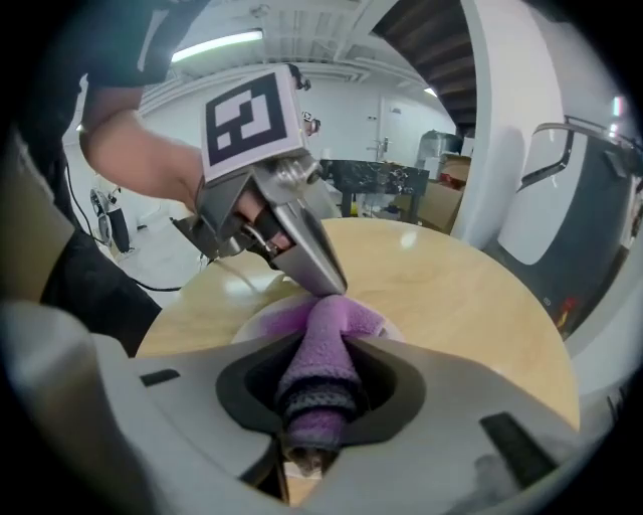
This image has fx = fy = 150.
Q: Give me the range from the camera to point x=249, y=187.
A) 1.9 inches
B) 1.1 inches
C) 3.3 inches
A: C)
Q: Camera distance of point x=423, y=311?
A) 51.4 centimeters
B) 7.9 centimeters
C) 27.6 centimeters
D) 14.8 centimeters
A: D)
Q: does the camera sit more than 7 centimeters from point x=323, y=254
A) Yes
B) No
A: A)
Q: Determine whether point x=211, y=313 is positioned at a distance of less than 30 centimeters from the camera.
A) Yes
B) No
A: A)
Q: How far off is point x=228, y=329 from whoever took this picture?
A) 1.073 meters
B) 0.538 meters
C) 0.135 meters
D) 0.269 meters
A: C)
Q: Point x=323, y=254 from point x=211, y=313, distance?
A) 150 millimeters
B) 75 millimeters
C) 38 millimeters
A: A)
